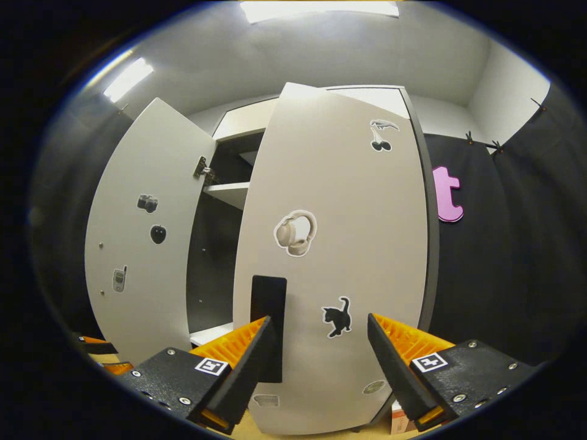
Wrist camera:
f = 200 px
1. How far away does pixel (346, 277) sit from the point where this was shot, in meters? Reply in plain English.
Roughly 0.220m from the viewpoint.
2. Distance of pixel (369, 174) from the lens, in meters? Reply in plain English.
0.251m or so.
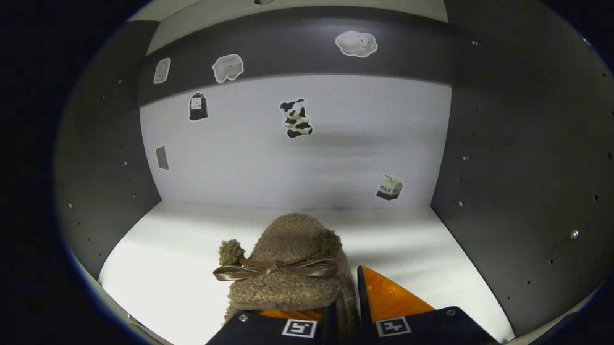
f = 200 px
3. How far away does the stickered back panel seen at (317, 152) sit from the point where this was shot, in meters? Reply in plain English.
Roughly 0.268m from the viewpoint.
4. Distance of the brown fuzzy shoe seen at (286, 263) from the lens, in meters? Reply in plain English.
0.121m or so.
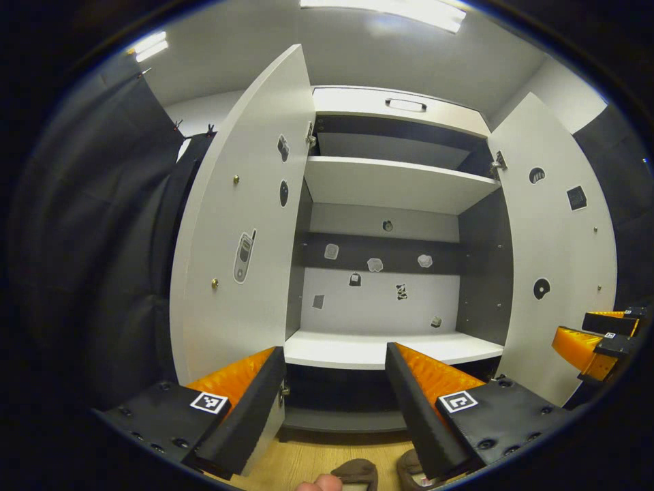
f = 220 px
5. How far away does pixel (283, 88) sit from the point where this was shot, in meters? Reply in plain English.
Roughly 0.223m from the viewpoint.
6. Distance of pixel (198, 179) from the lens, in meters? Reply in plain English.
0.128m or so.
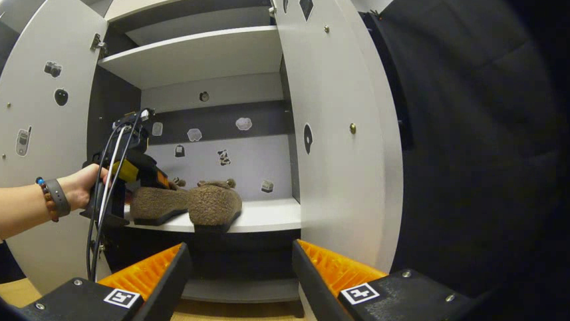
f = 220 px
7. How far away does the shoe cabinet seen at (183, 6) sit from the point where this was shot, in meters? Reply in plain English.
Roughly 0.370m from the viewpoint.
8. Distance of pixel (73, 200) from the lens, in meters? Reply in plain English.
0.186m or so.
